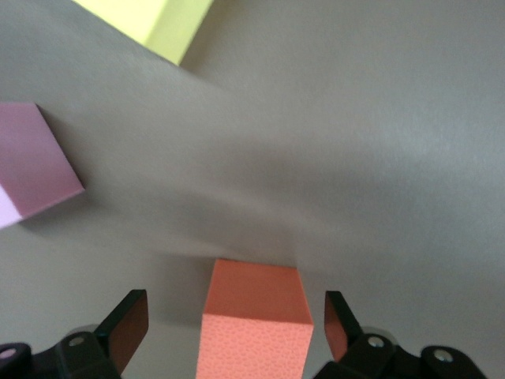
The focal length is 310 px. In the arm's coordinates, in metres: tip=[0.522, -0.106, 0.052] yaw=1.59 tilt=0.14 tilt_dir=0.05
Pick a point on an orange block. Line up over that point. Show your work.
Orange block: pixel (255, 315)
Going straight down, the gripper lands at: (237, 293)
Error right in the image ≈ 0.011 m
Error up in the image ≈ -0.006 m
Image right, in the arm's axes = (cos(yaw), sin(yaw)) = (cos(1.59), sin(1.59)) = (-0.019, 1.000)
Image up, in the arm's axes = (-sin(yaw), cos(yaw)) = (-1.000, -0.019)
Move = error right × image right + error up × image up = 0.011 × (-0.019, 1.000) + (-0.006) × (-1.000, -0.019) = (0.006, 0.011) m
Goal = tip + move = (0.522, -0.106) + (0.006, 0.011) = (0.528, -0.095) m
Distance to move = √(0.006² + 0.011²) = 0.013 m
Lined up to begin with (within 0.02 m)? 0.013 < 0.02, so yes
